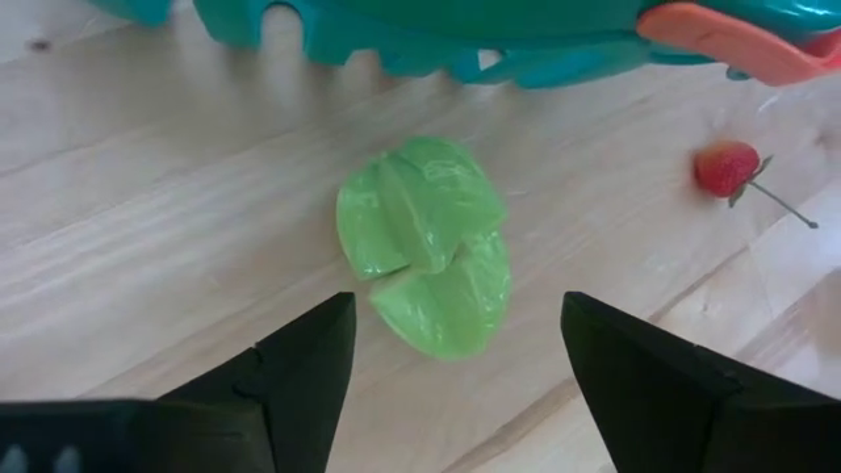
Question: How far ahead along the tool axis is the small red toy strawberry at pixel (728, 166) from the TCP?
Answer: 4.0 in

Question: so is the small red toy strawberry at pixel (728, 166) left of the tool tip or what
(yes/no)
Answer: No

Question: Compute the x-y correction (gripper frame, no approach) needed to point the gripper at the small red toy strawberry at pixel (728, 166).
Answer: 5.2 in to the right / 0.8 in up

